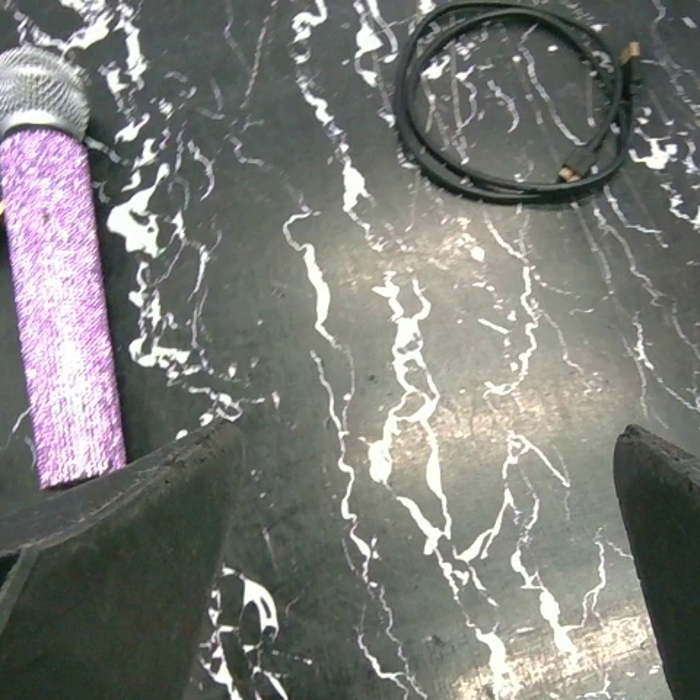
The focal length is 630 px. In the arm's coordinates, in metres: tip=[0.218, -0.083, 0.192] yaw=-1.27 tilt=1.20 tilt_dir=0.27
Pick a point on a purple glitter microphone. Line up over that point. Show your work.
Purple glitter microphone: at (32, 83)
Going straight down, the gripper lands at: (398, 501)
Error right in the image ≈ -0.196 m
Error up in the image ≈ 0.205 m
Image right, in the arm's axes = (cos(yaw), sin(yaw)) = (cos(-1.27), sin(-1.27)) = (0.296, -0.955)
Image up, in the arm's axes = (-sin(yaw), cos(yaw)) = (0.955, 0.296)
Move = error right × image right + error up × image up = -0.196 × (0.296, -0.955) + 0.205 × (0.955, 0.296) = (0.138, 0.248) m
Target = tip + move = (0.218, -0.083) + (0.138, 0.248) = (0.356, 0.165) m
Distance to move = √(0.138² + 0.248²) = 0.284 m
Lined up before moving (within 0.02 m)? 0.284 ≥ 0.02, so no
